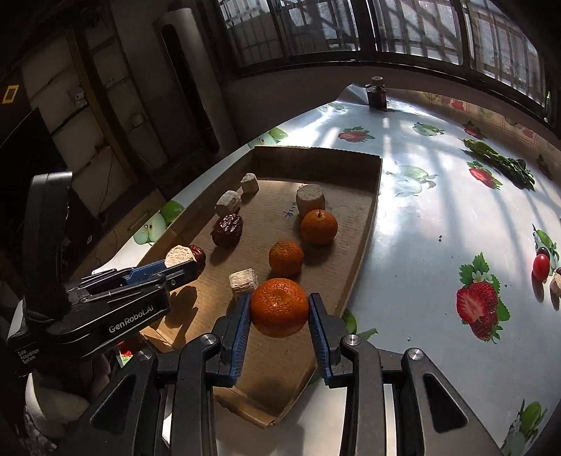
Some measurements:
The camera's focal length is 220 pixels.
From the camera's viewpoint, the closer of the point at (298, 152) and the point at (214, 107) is the point at (298, 152).
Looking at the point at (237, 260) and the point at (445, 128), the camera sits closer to the point at (237, 260).
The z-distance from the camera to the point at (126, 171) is one hundred forty-seven centimetres.
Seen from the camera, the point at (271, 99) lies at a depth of one hundred forty centimetres.
